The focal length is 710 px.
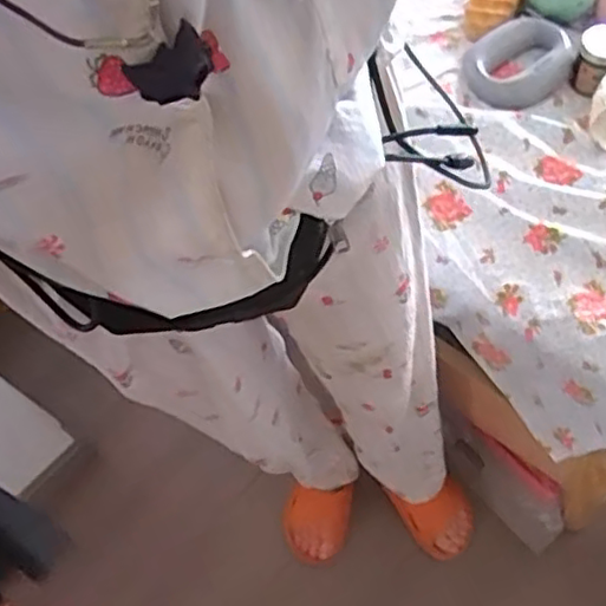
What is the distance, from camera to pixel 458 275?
844 millimetres

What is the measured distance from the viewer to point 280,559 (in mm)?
1187

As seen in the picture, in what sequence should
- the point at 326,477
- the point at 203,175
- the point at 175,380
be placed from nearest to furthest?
1. the point at 203,175
2. the point at 175,380
3. the point at 326,477

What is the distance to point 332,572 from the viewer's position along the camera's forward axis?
118.2 cm

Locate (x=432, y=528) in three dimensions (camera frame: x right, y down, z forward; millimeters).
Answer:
(210, 368, 1108)

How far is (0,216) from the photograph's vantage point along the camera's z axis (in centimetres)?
34.2

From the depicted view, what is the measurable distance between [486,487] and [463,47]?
0.675 metres

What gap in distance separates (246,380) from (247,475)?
590 millimetres

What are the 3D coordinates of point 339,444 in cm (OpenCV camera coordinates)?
(5.4, 21.1, 104.0)

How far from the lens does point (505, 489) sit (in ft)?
3.677

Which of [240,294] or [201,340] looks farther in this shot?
[201,340]

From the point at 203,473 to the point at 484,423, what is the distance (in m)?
0.516

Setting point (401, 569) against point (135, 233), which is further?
point (401, 569)

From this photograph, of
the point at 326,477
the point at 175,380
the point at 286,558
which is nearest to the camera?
the point at 175,380

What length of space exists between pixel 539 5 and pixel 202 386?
0.712 metres

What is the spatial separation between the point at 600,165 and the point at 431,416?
383 mm

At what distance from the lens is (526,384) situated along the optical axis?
866 millimetres

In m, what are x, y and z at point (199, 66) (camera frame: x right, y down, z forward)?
(-0.037, -0.086, 0.285)

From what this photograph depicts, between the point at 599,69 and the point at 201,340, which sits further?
the point at 599,69

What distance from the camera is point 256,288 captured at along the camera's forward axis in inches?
15.76

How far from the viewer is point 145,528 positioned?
3.901ft

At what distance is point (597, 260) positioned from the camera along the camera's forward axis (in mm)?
804
